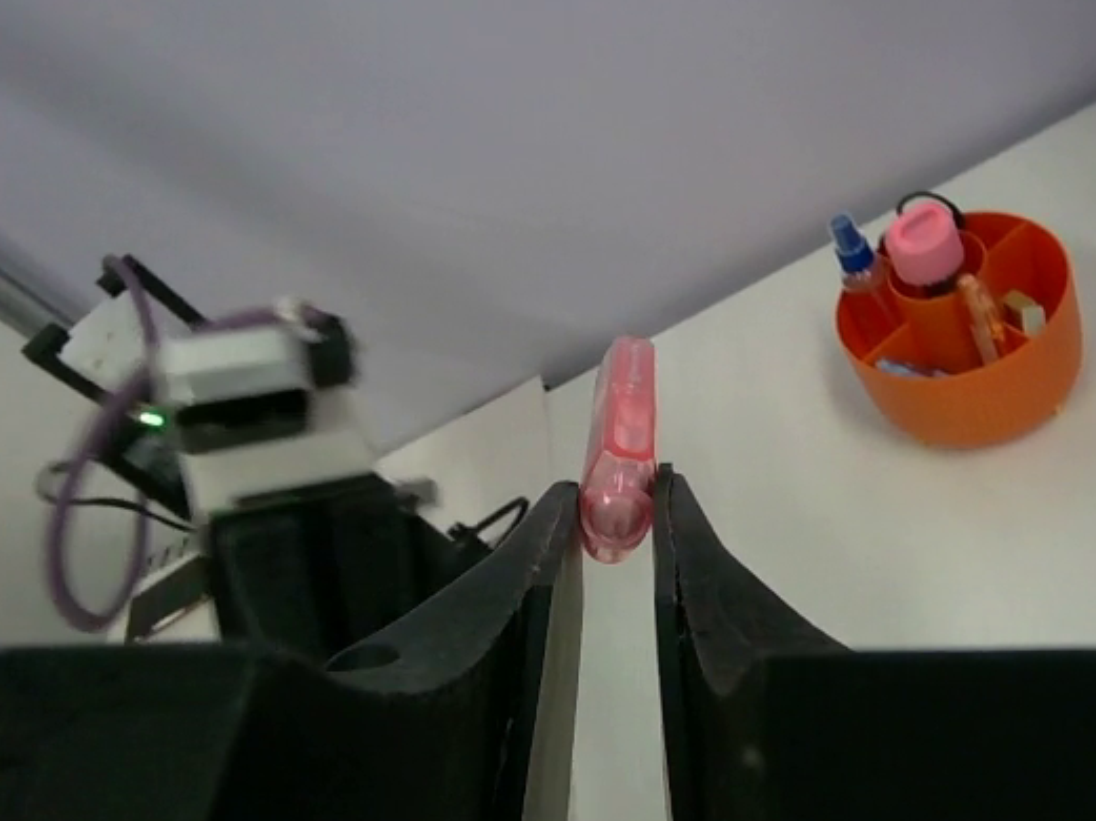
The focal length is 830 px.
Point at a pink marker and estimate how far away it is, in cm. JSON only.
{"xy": [615, 485], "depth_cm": 14.2}
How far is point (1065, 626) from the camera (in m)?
0.464
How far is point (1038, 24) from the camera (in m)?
0.669
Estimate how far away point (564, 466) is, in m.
0.749
